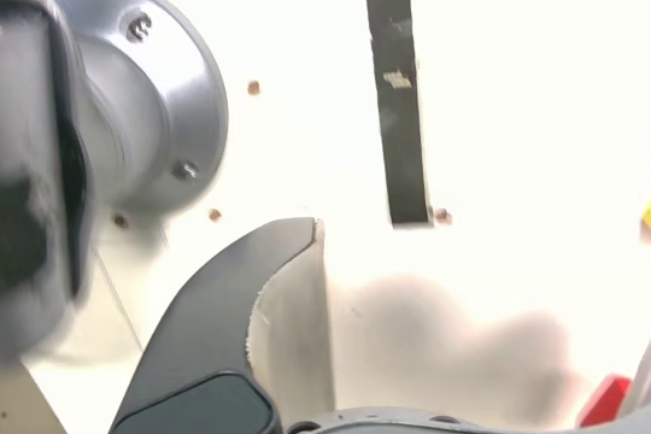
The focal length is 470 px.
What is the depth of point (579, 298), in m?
0.233
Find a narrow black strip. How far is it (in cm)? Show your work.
Pixel: (389, 12)
Edge pixels: (378, 101), (418, 98)
Span in the image = √((418 − 378)² + (101 − 98)²) = 40 px
True span ≈ 1.7 cm
Distance from the camera = focal length × true span / span in the image = 470 × 1.7 / 40 = 20.0 cm
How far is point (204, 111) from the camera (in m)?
0.207
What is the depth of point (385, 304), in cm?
25.9
